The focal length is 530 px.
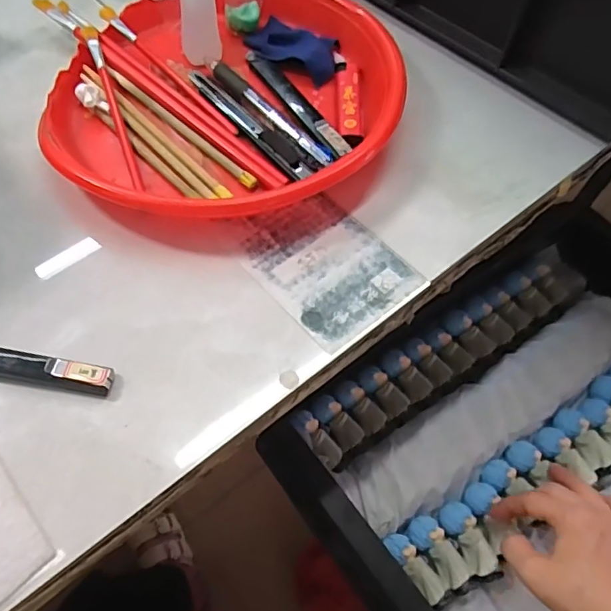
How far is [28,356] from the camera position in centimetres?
28.0

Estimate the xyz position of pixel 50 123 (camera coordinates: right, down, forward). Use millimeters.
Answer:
(-174, -124, 349)

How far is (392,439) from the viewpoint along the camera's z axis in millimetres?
463

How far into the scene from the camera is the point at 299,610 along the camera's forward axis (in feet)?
2.737

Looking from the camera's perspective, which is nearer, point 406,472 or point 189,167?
point 189,167

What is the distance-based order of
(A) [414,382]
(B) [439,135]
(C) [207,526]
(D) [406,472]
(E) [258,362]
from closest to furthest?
(E) [258,362] → (B) [439,135] → (D) [406,472] → (A) [414,382] → (C) [207,526]

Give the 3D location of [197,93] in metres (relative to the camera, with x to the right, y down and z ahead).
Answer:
(-0.081, -0.155, 0.389)

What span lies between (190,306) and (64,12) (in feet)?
0.929

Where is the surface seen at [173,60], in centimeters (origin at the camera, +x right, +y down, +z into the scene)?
(-10.5, -19.1, 41.5)

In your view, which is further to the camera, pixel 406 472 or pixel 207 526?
pixel 207 526

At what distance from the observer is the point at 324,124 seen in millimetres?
375

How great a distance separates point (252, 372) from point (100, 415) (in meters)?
0.085

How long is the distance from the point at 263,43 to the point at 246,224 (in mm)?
176

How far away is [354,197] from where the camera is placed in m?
0.363

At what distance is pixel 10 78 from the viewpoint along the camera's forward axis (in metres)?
0.406

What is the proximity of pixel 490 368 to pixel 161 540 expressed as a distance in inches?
25.11

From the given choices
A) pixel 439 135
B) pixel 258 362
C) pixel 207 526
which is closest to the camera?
pixel 258 362

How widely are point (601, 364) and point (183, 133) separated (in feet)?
1.407

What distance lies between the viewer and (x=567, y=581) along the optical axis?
34.9 cm

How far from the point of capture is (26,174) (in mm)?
348

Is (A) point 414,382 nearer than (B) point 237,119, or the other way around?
(B) point 237,119

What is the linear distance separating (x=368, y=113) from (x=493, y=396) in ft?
0.880

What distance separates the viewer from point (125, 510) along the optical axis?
9.57 inches
